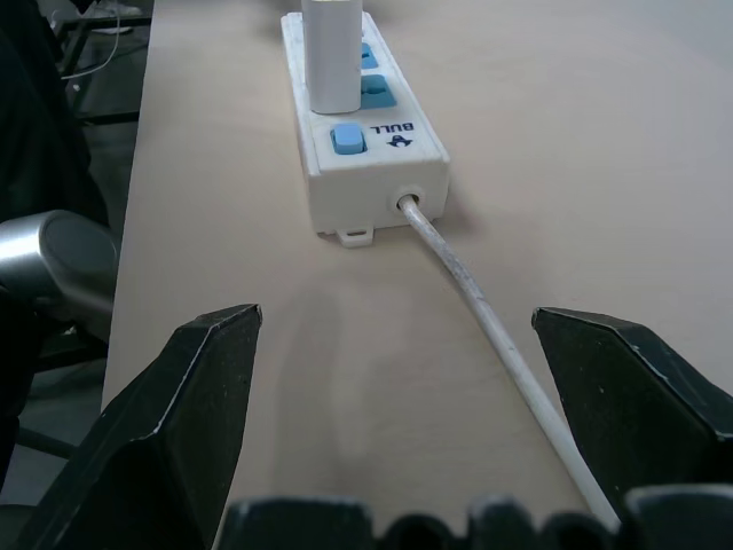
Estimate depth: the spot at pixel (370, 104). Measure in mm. 210 millimetres.
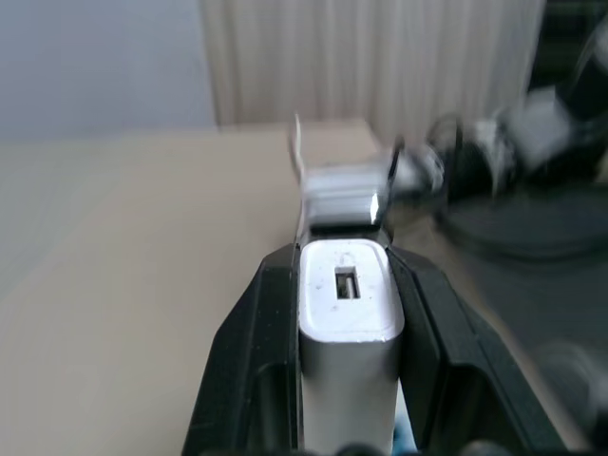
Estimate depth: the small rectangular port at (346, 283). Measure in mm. 88 millimetres.
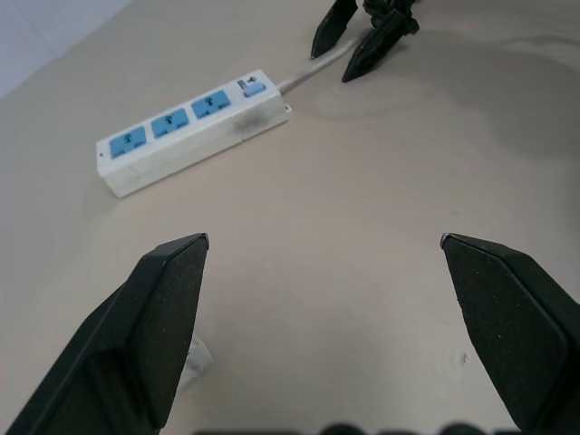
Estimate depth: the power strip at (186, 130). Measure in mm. 321 millimetres.
